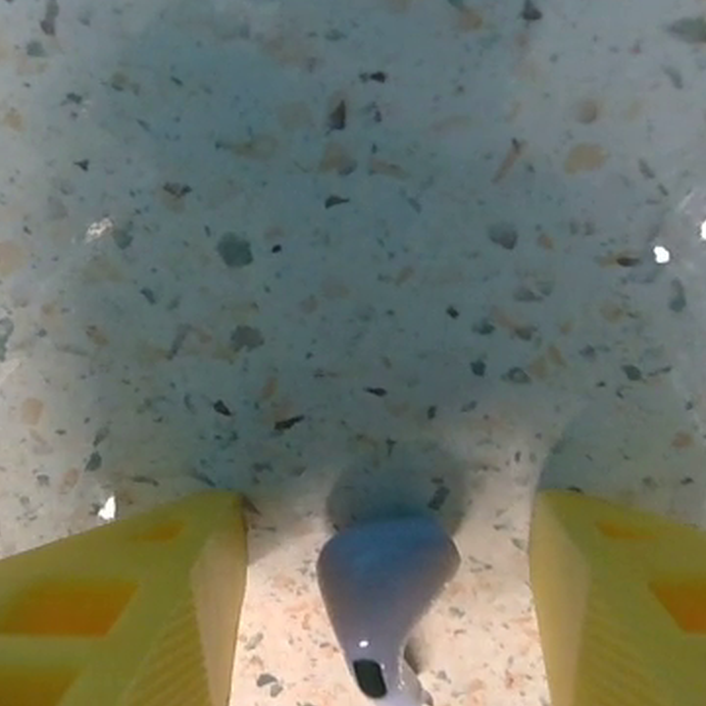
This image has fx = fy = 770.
Please say distance from gripper finger tip until the pale earbud at [383, 571]. (in inches) Tell me briefly. Looks like 0.4 inches.
